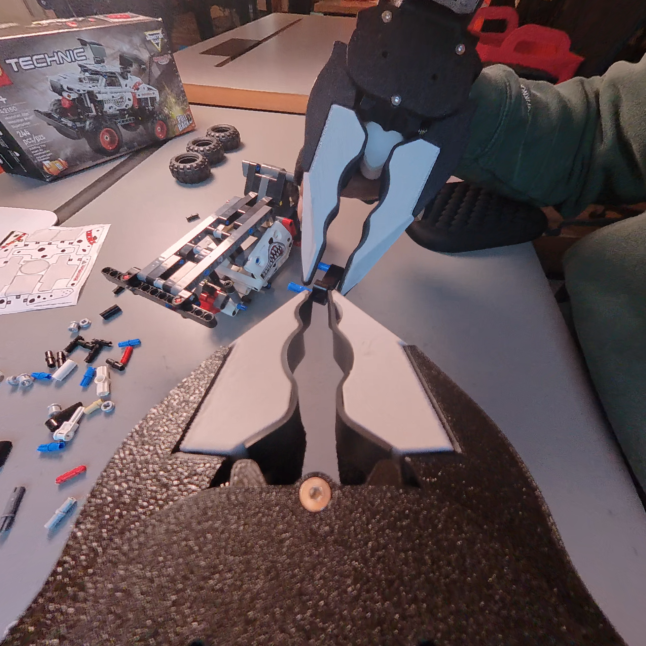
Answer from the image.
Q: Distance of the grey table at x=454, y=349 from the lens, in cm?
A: 24.4 cm.
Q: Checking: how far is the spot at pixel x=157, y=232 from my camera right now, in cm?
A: 33.3 cm.
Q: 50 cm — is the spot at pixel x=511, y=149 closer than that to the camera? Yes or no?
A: Yes.
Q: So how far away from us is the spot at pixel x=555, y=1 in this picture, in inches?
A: 108.2 in.
